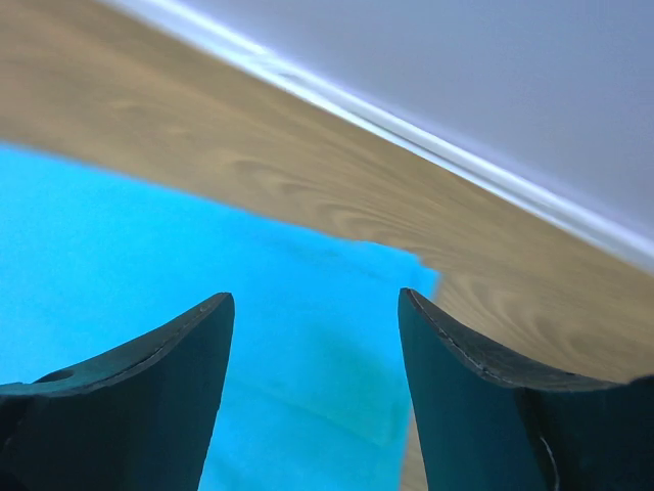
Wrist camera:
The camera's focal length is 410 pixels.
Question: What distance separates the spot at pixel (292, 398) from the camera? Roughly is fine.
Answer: I'd estimate 9 inches.

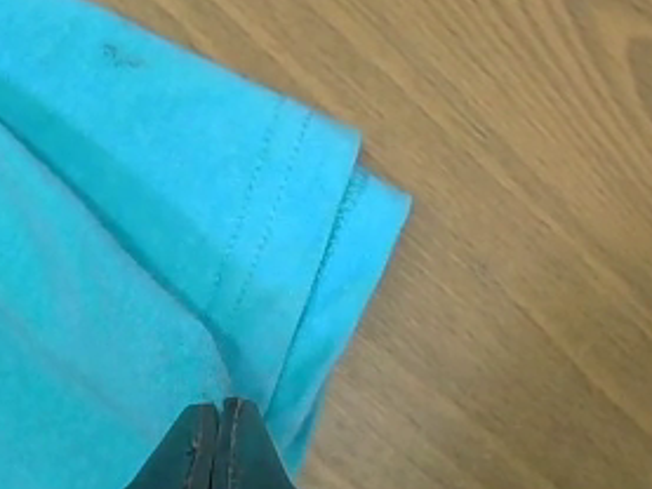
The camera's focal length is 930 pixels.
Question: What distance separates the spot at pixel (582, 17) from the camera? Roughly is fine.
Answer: I'd estimate 9 inches.

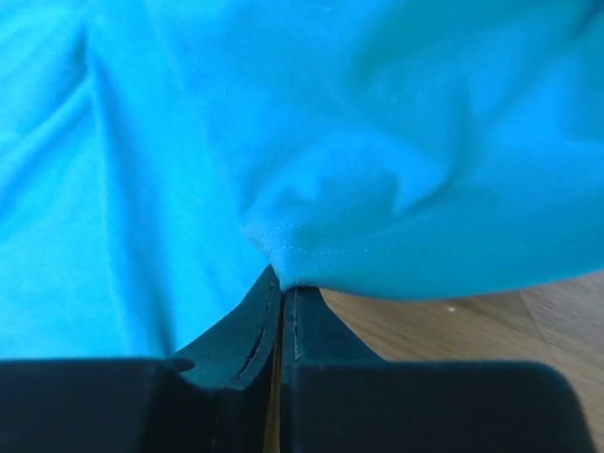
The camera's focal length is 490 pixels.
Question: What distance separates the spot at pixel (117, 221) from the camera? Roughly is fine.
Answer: I'd estimate 7 inches.

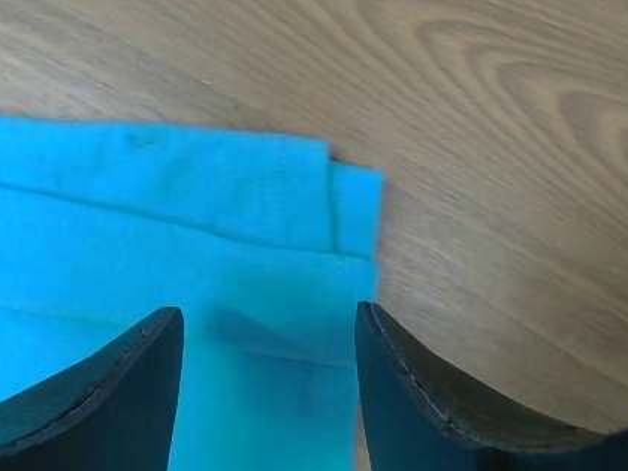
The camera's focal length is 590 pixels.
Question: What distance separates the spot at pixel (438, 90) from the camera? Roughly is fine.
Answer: I'd estimate 7 inches.

